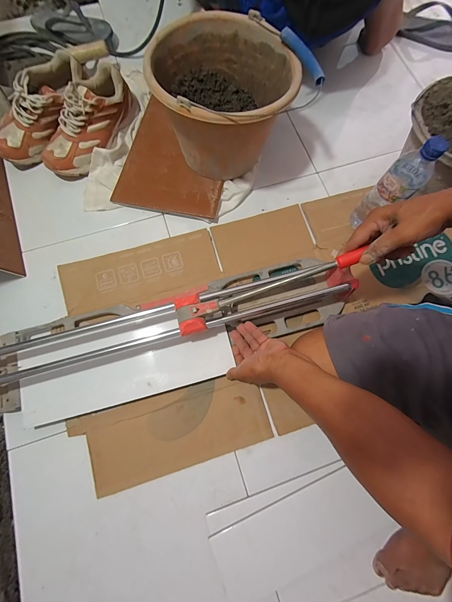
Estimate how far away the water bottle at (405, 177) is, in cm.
52.5
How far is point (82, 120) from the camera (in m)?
0.575
